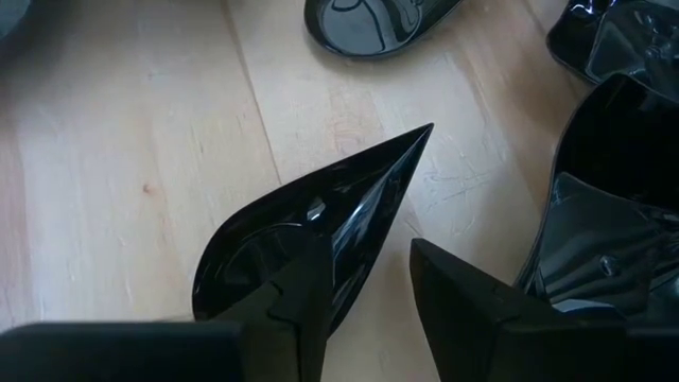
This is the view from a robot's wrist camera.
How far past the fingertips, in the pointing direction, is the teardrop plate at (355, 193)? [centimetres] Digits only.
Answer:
0.7
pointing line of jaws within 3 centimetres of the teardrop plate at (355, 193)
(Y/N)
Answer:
Y
